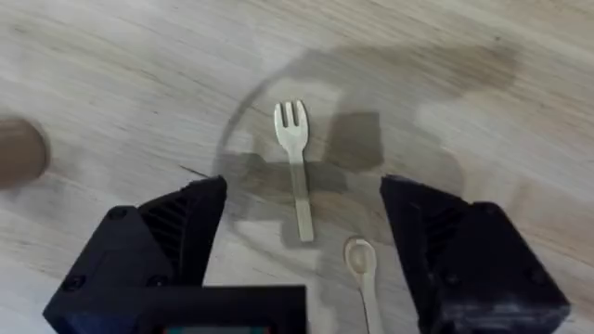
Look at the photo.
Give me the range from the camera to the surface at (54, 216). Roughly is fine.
I'd estimate 0.29 metres.
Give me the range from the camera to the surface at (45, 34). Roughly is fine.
I'd estimate 0.26 metres.
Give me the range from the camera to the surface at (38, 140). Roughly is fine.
I'd estimate 0.27 metres.
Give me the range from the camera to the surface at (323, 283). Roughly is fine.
I'd estimate 0.29 metres.
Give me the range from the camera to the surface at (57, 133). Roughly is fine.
I'd estimate 0.28 metres.
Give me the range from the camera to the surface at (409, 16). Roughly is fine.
I'd estimate 0.25 metres.
